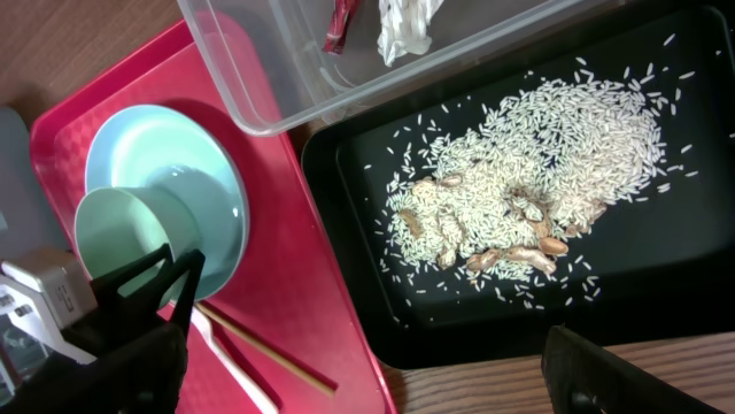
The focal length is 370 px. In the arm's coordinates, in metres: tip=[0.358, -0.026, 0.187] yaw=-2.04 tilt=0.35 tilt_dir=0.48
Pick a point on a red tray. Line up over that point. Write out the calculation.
Red tray: pixel (284, 298)
Where the gripper would land: (440, 198)
Offset right in the picture ~ -0.137 m
Offset up in the picture ~ -0.104 m
Picture right, in the arm's axes = (cos(yaw), sin(yaw)) = (cos(-2.04), sin(-2.04)) = (-0.452, -0.892)
Picture up, in the arm's axes = (-sin(yaw), cos(yaw)) = (0.892, -0.452)
Move = offset right * picture right + offset up * picture up = -0.137 * (-0.452, -0.892) + (-0.104) * (0.892, -0.452) = (-0.031, 0.169) m
Goal = tip + move = (0.358, -0.026) + (-0.031, 0.169) = (0.327, 0.143) m
Length of the move = sqrt((-0.031)**2 + 0.169**2) = 0.172 m
Lined up already (within 0.02 m)? 0.172 >= 0.02, so no
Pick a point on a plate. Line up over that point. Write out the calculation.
Plate: pixel (154, 150)
Where the gripper would land: (440, 198)
Offset right in the picture ~ -0.264 m
Offset up in the picture ~ 0.028 m
Picture right, in the arm's axes = (cos(yaw), sin(yaw)) = (cos(-2.04), sin(-2.04)) = (-0.452, -0.892)
Picture up, in the arm's axes = (-sin(yaw), cos(yaw)) = (0.892, -0.452)
Move = offset right * picture right + offset up * picture up = -0.264 * (-0.452, -0.892) + 0.028 * (0.892, -0.452) = (0.144, 0.223) m
Goal = tip + move = (0.358, -0.026) + (0.144, 0.223) = (0.502, 0.197) m
Length of the move = sqrt(0.144**2 + 0.223**2) = 0.265 m
Lined up already (within 0.02 m)? 0.265 >= 0.02, so no
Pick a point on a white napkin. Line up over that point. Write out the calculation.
White napkin: pixel (415, 16)
Where the gripper would land: (440, 198)
Offset right in the picture ~ -0.018 m
Offset up in the picture ~ 0.118 m
Picture right, in the arm's axes = (cos(yaw), sin(yaw)) = (cos(-2.04), sin(-2.04)) = (-0.452, -0.892)
Picture up, in the arm's axes = (-sin(yaw), cos(yaw)) = (0.892, -0.452)
Move = offset right * picture right + offset up * picture up = -0.018 * (-0.452, -0.892) + 0.118 * (0.892, -0.452) = (0.113, -0.037) m
Goal = tip + move = (0.358, -0.026) + (0.113, -0.037) = (0.471, -0.063) m
Length of the move = sqrt(0.113**2 + (-0.037)**2) = 0.119 m
Lined up already (within 0.02 m)? 0.119 >= 0.02, so no
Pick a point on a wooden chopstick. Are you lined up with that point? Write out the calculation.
Wooden chopstick: pixel (244, 335)
Where the gripper would land: (440, 198)
Offset right in the picture ~ -0.182 m
Offset up in the picture ~ -0.149 m
Picture right, in the arm's axes = (cos(yaw), sin(yaw)) = (cos(-2.04), sin(-2.04)) = (-0.452, -0.892)
Picture up, in the arm's axes = (-sin(yaw), cos(yaw)) = (0.892, -0.452)
Move = offset right * picture right + offset up * picture up = -0.182 * (-0.452, -0.892) + (-0.149) * (0.892, -0.452) = (-0.051, 0.230) m
Goal = tip + move = (0.358, -0.026) + (-0.051, 0.230) = (0.307, 0.204) m
Length of the move = sqrt((-0.051)**2 + 0.230**2) = 0.236 m
Lined up (within 0.02 m)? 0.236 >= 0.02, so no
